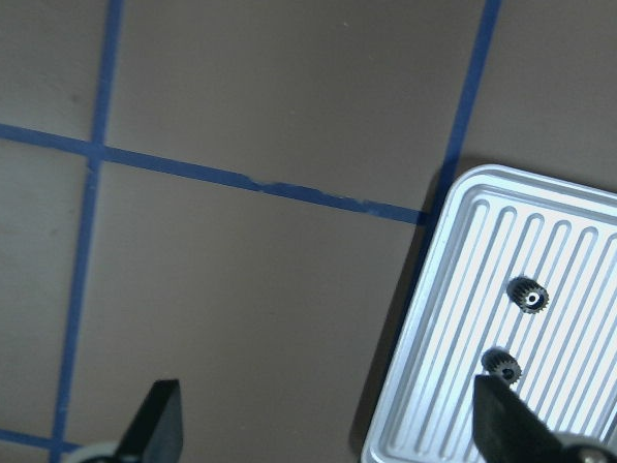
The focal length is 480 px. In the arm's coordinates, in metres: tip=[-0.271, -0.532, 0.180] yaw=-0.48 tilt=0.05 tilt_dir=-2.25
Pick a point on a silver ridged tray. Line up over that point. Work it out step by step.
Silver ridged tray: at (510, 224)
Spot straight below the gripper: (308, 252)
Offset right in the image ≈ 0.140 m
Offset up in the image ≈ 0.019 m
Image right, in the arm's axes = (cos(yaw), sin(yaw)) = (cos(-0.48), sin(-0.48)) = (0.887, -0.462)
Image up, in the arm's axes = (-sin(yaw), cos(yaw)) = (0.462, 0.887)
Move = offset right × image right + offset up × image up = 0.140 × (0.887, -0.462) + 0.019 × (0.462, 0.887) = (0.133, -0.048) m
Target = tip + move = (-0.271, -0.532) + (0.133, -0.048) = (-0.138, -0.580) m
Length of the move = √(0.133² + (-0.048)²) = 0.141 m
Lined up to begin with (within 0.02 m)? 0.141 ≥ 0.02, so no
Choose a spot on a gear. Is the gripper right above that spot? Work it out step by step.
Gear: at (526, 292)
Spot straight below the gripper: (308, 252)
Offset right in the image ≈ 0.151 m
Offset up in the image ≈ -0.028 m
Image right, in the arm's axes = (cos(yaw), sin(yaw)) = (cos(-0.48), sin(-0.48)) = (0.887, -0.462)
Image up, in the arm's axes = (-sin(yaw), cos(yaw)) = (0.462, 0.887)
Move = offset right × image right + offset up × image up = 0.151 × (0.887, -0.462) + (-0.028) × (0.462, 0.887) = (0.121, -0.095) m
Target = tip + move = (-0.271, -0.532) + (0.121, -0.095) = (-0.150, -0.627) m
Length of the move = √(0.121² + (-0.095)²) = 0.154 m
Lined up (within 0.02 m)? 0.154 ≥ 0.02, so no
